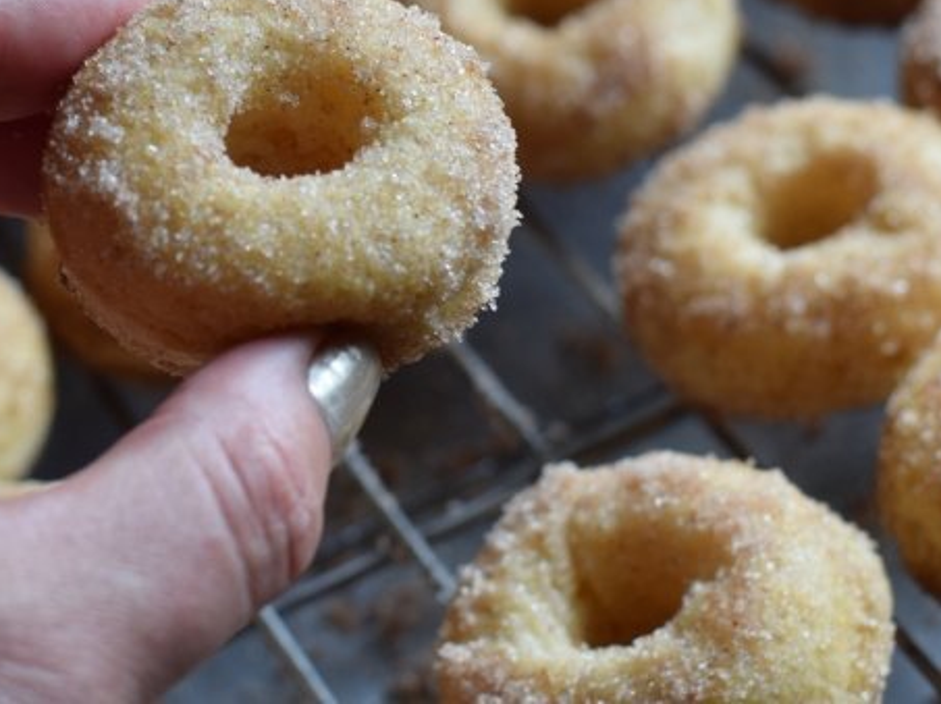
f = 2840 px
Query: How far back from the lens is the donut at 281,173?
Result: 30.4 centimeters.
